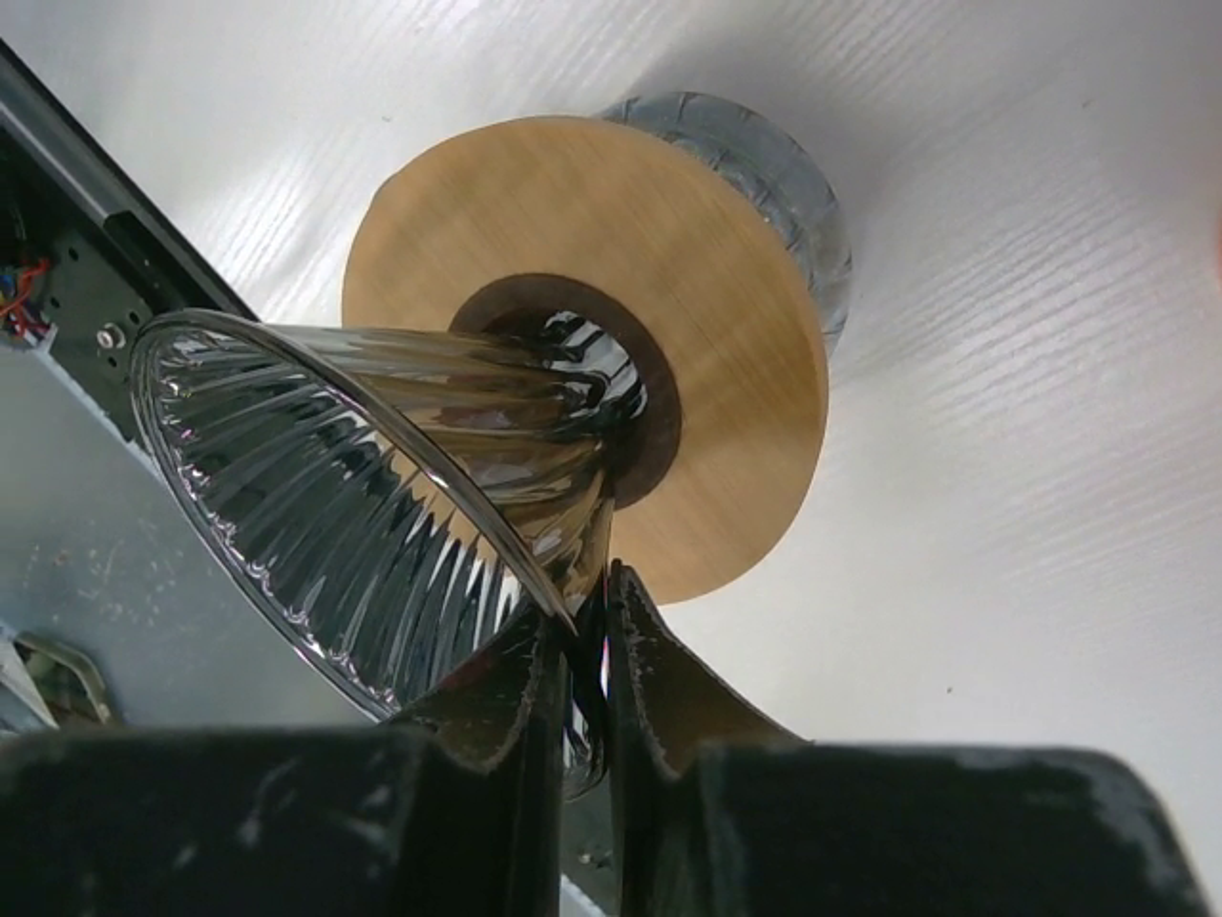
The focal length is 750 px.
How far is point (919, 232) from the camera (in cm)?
22.3
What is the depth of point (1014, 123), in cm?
20.0
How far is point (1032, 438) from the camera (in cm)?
24.2
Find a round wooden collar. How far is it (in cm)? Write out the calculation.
Position in the image: (728, 327)
Edges: (423, 153), (807, 492)
Apparent size = √((807 − 423)² + (492 − 153)²) = 512 px
Physical size ≈ 10.7 cm
Depth = focal length × physical size ÷ apparent size = 750 × 10.7 ÷ 512 = 15.7 cm
